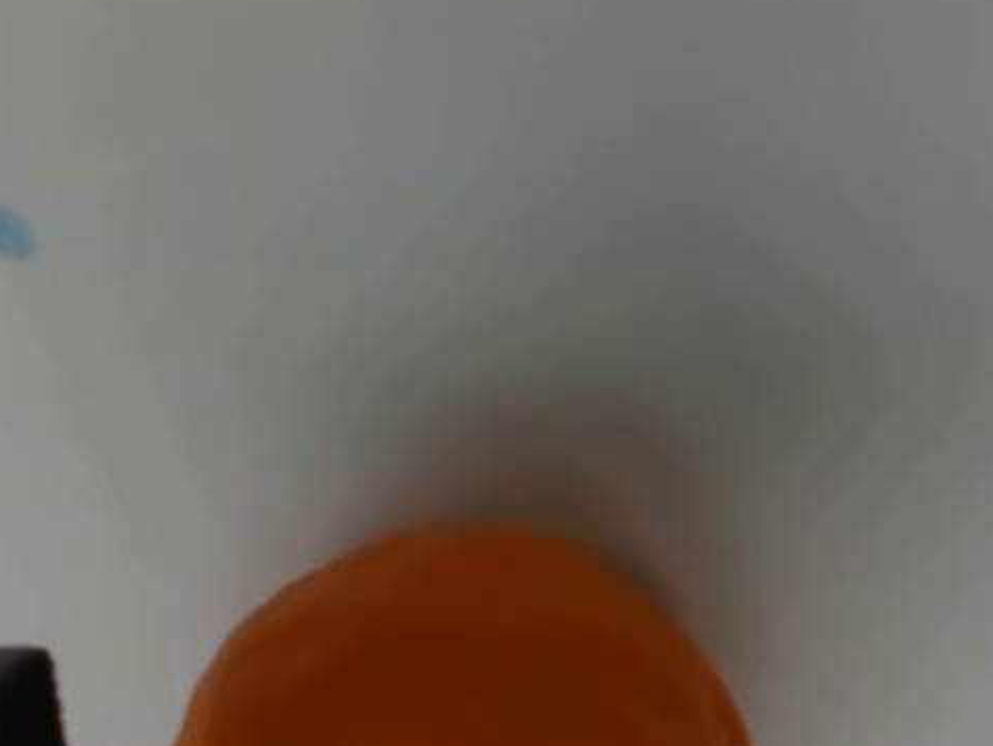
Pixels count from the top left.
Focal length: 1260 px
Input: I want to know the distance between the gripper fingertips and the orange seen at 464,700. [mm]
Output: 20
